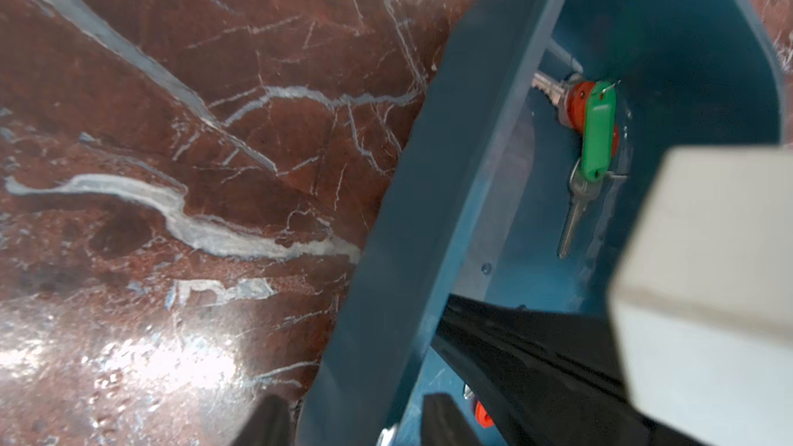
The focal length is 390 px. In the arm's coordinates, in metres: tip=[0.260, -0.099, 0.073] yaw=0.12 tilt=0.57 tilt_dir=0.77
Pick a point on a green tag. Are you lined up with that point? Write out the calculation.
Green tag: at (603, 97)
Spot straight below the gripper: (281, 311)
Offset right in the picture ≈ 0.168 m
Offset up in the picture ≈ 0.081 m
Picture right, in the arm's axes = (cos(yaw), sin(yaw)) = (cos(0.12), sin(0.12)) = (0.993, 0.120)
Picture up, in the arm's axes = (-sin(yaw), cos(yaw)) = (-0.120, 0.993)
Move = offset right × picture right + offset up × picture up = 0.168 × (0.993, 0.120) + 0.081 × (-0.120, 0.993) = (0.157, 0.101) m
Goal = tip + move = (0.260, -0.099) + (0.157, 0.101) = (0.417, 0.002) m
Length of the move = √(0.157² + 0.101²) = 0.187 m
Lined up (within 0.02 m)? 0.187 ≥ 0.02, so no
